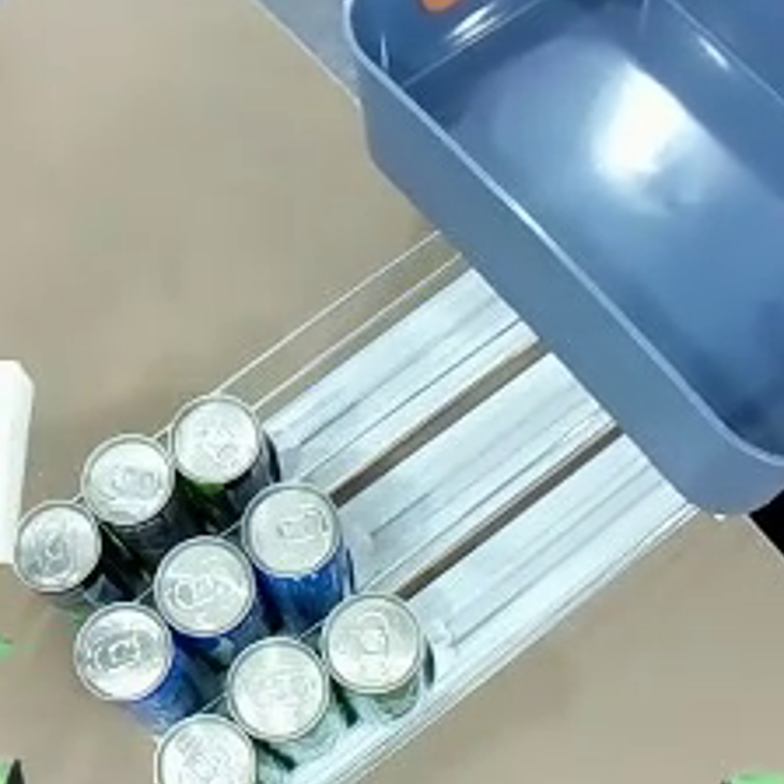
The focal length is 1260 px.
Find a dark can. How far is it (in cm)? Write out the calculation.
Position in the image: (222, 453)
Edges: (183, 482), (262, 430)
Apparent size = √((262 − 183)² + (482 − 430)²) = 95 px
Real size ≈ 5.2 cm
Distance = focal length × real size / apparent size = 1260 × 5.2 / 95 = 69.0 cm
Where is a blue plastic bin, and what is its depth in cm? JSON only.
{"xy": [694, 159], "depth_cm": 59.9}
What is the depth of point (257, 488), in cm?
72.2
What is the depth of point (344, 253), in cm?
85.8
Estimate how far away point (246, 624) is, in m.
0.639
